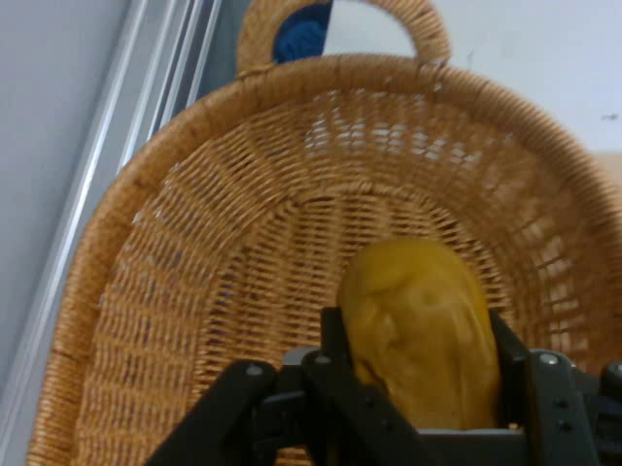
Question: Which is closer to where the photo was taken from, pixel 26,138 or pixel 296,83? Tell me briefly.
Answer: From the camera's viewpoint, the closer of pixel 26,138 and pixel 296,83 is pixel 296,83.

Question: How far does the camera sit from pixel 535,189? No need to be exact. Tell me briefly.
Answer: From the viewpoint of this photo, pixel 535,189 is 30 cm away.

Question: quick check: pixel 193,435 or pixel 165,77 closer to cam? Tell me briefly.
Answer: Comparing pixel 193,435 and pixel 165,77, the smaller distance from the camera belongs to pixel 193,435.

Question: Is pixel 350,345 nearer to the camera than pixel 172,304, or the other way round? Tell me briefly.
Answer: From the camera's viewpoint, the closer of pixel 172,304 and pixel 350,345 is pixel 350,345.

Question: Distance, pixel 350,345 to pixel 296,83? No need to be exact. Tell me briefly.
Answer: The Euclidean distance from pixel 350,345 to pixel 296,83 measures 20 cm.

